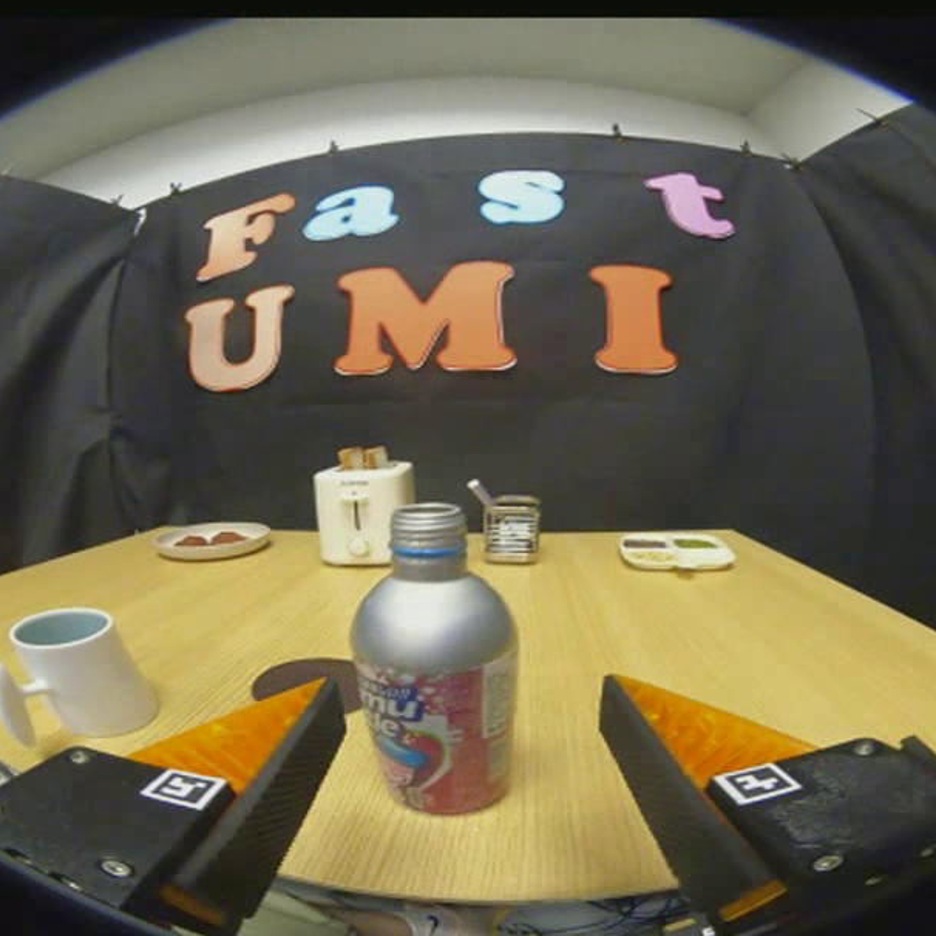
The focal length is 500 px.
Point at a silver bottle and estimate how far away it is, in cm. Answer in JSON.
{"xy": [434, 661], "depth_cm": 18.0}
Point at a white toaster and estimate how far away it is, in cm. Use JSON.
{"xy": [362, 510], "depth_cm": 70.2}
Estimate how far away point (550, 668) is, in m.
0.375
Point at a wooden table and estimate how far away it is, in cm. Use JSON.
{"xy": [768, 646], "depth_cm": 36.0}
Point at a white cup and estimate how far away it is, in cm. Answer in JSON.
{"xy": [76, 674], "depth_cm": 21.6}
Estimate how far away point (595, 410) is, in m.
0.910
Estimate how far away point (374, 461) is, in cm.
79.3
